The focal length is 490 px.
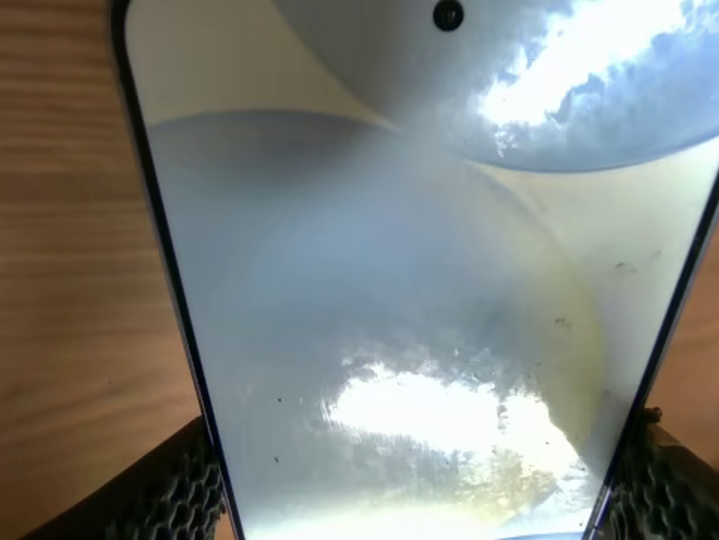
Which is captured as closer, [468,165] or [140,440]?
[468,165]

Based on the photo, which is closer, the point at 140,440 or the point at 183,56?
the point at 183,56

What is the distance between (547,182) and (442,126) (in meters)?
0.017

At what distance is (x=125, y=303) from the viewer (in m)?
0.182

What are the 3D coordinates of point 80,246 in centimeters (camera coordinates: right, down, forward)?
(-9.0, -0.7, 16.4)

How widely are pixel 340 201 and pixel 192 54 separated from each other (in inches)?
1.06

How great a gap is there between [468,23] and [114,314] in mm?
168

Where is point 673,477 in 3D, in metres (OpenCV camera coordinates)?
(0.049, 0.033, 0.072)

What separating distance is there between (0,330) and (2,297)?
0.68 inches

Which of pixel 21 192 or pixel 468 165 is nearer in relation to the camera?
pixel 468 165

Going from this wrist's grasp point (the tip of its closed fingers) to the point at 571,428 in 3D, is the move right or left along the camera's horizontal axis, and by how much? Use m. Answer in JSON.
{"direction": "right", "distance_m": 0.033}

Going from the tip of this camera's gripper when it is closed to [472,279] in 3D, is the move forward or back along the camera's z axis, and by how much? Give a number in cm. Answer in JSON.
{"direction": "back", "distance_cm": 1.9}

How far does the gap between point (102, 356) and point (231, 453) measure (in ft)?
0.423

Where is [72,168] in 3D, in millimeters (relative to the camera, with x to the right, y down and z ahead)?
(-82, -29, 146)

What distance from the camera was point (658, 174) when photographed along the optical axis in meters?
0.065

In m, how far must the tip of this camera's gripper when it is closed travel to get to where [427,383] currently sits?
0.017

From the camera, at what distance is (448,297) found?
0.078 metres

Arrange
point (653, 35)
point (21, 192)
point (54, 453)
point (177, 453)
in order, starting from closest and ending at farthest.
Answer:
point (653, 35), point (177, 453), point (21, 192), point (54, 453)

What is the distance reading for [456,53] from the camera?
2.42 inches

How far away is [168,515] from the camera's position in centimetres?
7.5

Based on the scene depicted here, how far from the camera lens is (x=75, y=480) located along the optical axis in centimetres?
25.7

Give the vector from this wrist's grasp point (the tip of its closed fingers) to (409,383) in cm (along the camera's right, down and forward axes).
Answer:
(0.2, -1.4, -0.9)

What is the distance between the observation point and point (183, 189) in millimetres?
72

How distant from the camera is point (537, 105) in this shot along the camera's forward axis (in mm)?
63

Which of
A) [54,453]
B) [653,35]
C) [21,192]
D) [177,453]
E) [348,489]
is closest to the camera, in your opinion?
[653,35]

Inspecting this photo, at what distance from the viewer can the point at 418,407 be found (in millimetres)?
88
